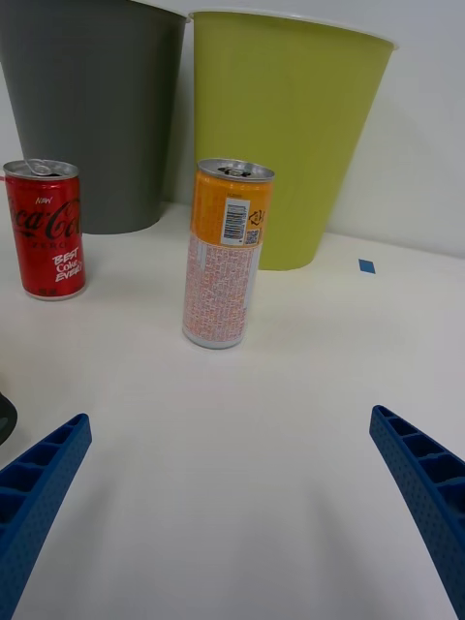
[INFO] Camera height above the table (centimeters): 19
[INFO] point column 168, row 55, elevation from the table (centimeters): 19
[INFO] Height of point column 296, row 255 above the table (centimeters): 2
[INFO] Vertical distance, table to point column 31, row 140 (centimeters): 10
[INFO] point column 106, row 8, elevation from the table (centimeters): 22
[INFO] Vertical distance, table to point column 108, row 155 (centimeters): 9
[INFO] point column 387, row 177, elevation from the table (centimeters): 9
